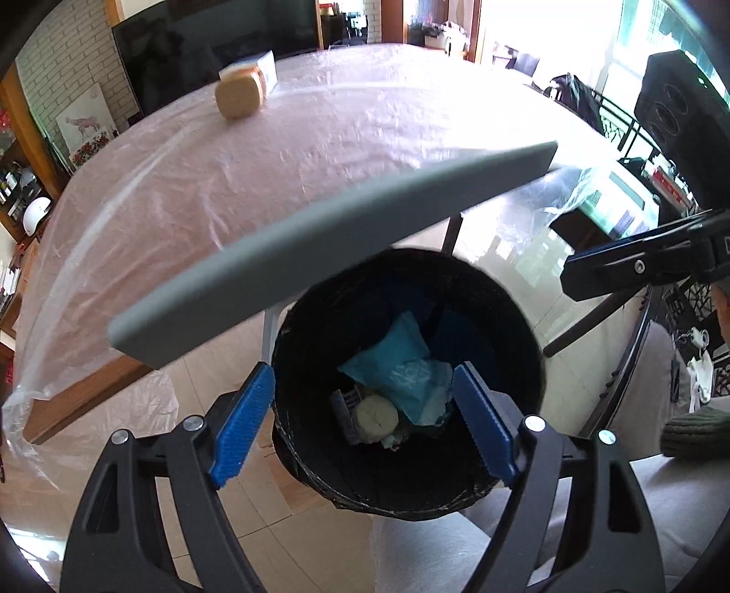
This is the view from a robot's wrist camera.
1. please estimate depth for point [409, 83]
The camera is 0.233 m from point [409, 83].
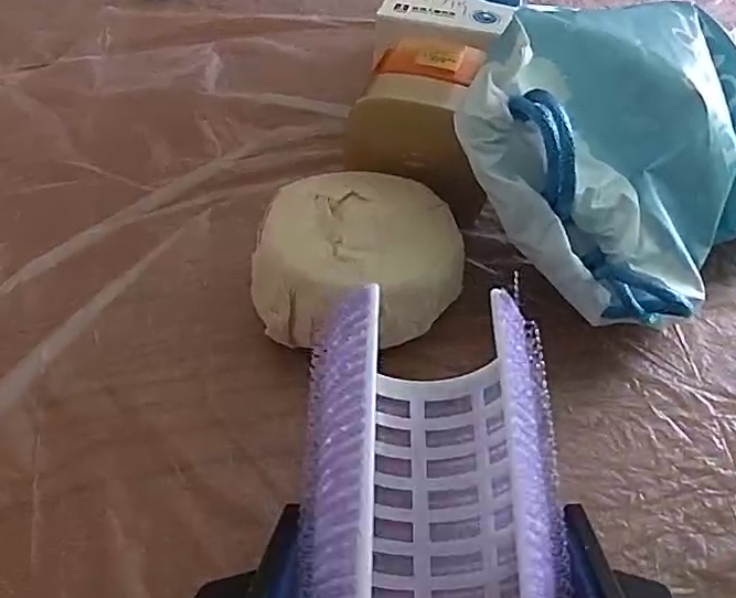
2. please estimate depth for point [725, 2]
The camera is 0.336 m from point [725, 2].
